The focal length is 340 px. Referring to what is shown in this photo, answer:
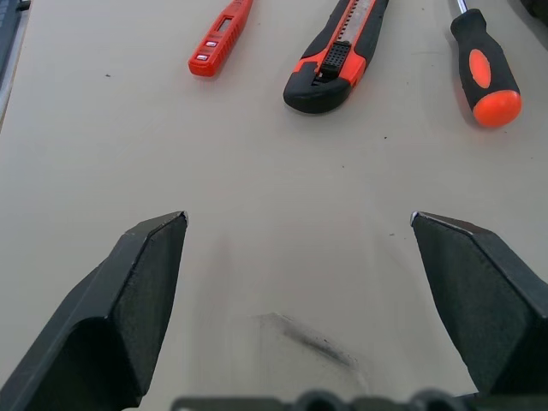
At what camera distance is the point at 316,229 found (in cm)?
16.6

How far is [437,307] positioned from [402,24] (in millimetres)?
207

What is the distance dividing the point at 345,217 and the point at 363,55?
10.0 cm

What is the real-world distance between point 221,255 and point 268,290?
0.094 ft

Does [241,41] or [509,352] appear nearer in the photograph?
[509,352]

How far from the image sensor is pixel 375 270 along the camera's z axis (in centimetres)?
15.3

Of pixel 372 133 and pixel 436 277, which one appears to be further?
pixel 372 133

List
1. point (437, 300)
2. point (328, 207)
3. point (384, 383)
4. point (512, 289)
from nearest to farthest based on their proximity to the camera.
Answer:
point (512, 289)
point (437, 300)
point (384, 383)
point (328, 207)

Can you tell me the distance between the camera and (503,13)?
21.6 centimetres

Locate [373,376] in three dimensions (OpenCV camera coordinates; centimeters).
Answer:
(4.0, 6.7, 13.3)

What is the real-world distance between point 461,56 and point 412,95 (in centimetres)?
3.7

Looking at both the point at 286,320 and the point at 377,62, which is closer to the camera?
the point at 286,320

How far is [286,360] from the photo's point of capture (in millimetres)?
142

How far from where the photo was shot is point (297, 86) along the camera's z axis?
19.0cm

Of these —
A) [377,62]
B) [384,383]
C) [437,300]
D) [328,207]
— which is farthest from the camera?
[377,62]

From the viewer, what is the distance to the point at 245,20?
239mm

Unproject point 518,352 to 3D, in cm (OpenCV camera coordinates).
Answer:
(4.4, 2.6, 6.1)

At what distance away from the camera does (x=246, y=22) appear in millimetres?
242

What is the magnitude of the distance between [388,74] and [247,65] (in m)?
0.089

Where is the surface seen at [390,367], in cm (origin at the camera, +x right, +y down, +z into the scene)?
(4.6, 6.4, 13.3)

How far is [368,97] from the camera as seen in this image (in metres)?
0.200

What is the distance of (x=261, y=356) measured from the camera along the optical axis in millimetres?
144

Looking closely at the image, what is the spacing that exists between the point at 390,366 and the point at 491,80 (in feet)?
0.504
